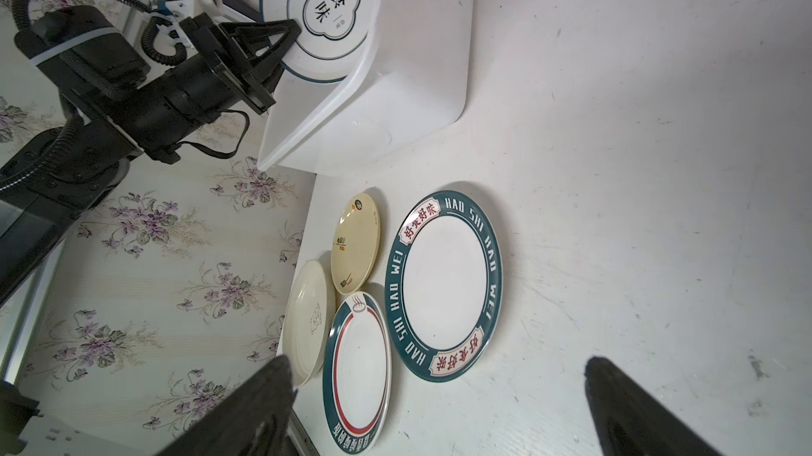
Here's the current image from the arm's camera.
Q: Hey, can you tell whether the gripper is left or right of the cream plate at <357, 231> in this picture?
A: right
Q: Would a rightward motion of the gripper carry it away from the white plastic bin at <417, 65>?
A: yes
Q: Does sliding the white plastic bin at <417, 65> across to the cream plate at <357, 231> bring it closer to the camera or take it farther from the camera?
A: farther
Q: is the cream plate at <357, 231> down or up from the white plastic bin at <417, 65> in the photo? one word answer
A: down
